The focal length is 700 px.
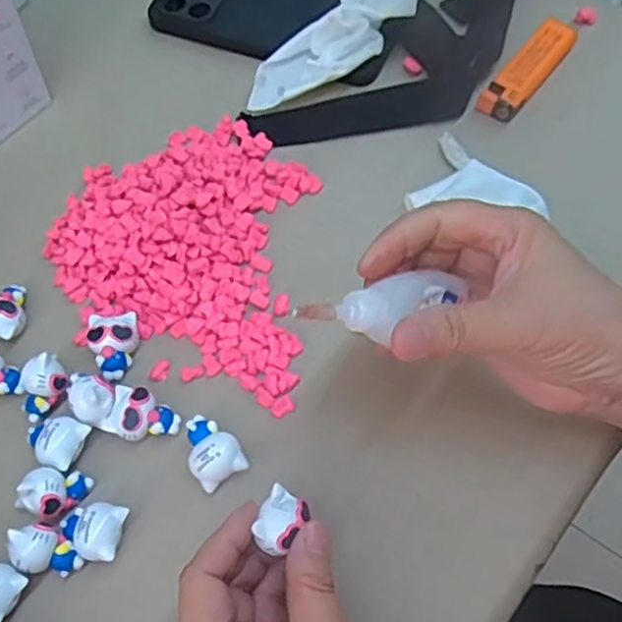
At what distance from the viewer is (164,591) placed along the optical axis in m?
0.30

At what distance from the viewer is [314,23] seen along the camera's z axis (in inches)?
17.60

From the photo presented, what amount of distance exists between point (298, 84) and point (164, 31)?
11.2 cm

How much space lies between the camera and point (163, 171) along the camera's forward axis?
41.2 centimetres

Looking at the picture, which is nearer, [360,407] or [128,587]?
[128,587]

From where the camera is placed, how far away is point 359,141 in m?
0.44

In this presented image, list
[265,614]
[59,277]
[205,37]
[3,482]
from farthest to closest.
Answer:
[205,37], [59,277], [3,482], [265,614]

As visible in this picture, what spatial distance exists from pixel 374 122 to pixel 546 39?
0.12 metres

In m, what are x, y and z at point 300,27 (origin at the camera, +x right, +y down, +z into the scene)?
(-0.008, -0.175, 0.452)

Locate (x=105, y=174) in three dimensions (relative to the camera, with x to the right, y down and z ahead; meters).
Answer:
(-0.124, -0.082, 0.420)

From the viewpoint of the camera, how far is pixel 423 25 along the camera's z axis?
46.2 cm

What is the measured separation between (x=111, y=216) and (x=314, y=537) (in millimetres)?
216

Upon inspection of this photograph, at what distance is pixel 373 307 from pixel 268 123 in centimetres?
21.1

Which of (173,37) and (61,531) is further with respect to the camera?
(173,37)

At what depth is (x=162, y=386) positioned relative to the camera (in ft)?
1.16

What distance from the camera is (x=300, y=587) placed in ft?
0.86

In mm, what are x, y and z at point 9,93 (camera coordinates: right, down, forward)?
(-186, -133, 426)

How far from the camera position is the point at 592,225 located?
425mm

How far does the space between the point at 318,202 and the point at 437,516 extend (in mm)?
189

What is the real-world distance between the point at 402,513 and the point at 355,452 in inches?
1.43

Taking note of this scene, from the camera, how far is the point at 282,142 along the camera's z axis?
437 mm

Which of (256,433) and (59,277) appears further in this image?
(59,277)

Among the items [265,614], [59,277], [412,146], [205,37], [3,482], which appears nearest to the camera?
[265,614]
